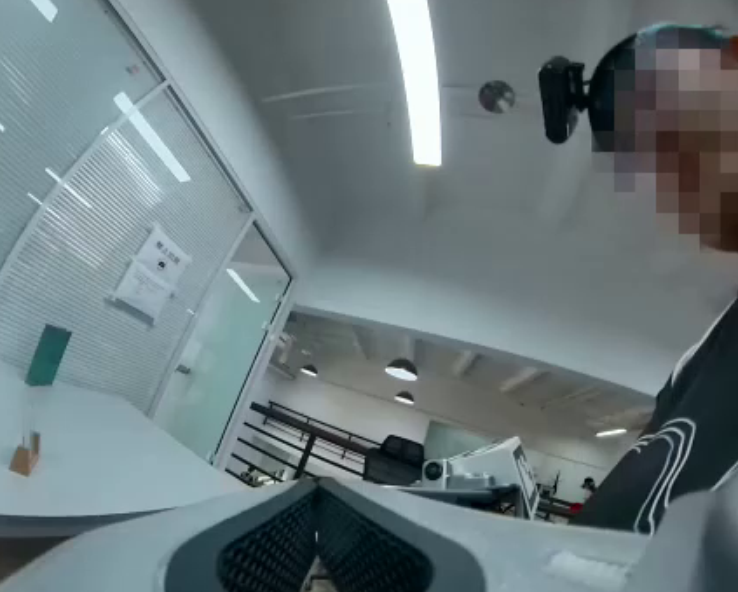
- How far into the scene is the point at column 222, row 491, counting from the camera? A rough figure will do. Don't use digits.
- sixty-two centimetres
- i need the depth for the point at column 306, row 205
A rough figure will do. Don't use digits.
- two hundred seventy-six centimetres
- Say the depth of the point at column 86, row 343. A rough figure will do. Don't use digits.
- eighty-five centimetres
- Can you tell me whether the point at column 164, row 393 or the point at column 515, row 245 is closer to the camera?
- the point at column 164, row 393
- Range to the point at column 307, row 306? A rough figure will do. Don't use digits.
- two hundred seventy-three centimetres
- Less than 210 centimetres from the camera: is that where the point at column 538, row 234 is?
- no
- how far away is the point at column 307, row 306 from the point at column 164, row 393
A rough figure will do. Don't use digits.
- one hundred sixty-four centimetres
